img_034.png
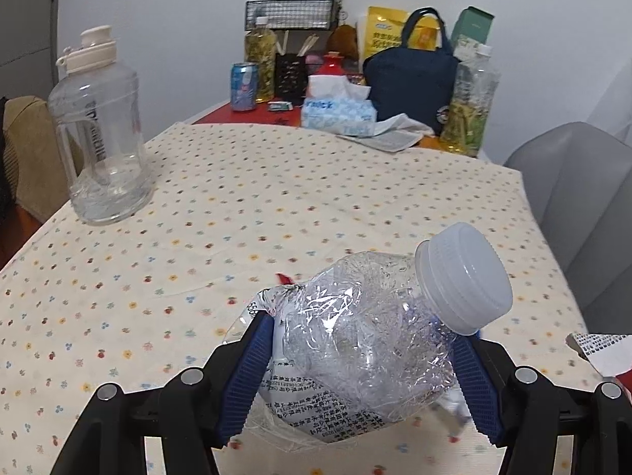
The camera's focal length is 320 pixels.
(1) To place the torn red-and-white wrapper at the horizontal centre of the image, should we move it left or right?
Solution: left
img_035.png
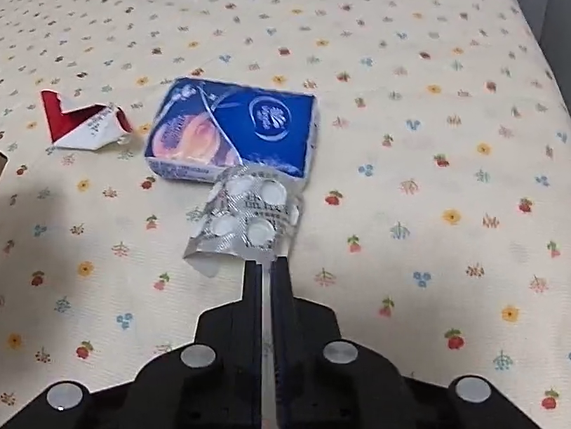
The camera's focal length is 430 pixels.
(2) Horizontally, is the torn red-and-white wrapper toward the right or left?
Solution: left
